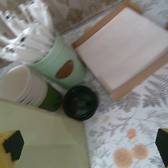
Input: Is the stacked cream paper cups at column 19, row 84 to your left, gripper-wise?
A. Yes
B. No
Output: A. Yes
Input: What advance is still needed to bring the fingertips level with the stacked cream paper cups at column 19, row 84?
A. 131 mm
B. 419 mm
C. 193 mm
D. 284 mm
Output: C. 193 mm
